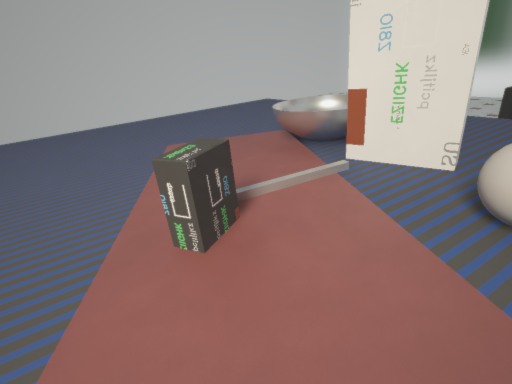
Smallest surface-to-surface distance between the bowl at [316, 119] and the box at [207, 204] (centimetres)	18.1
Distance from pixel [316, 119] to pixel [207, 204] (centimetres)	22.0
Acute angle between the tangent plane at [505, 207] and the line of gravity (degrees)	17
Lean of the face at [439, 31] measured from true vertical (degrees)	0
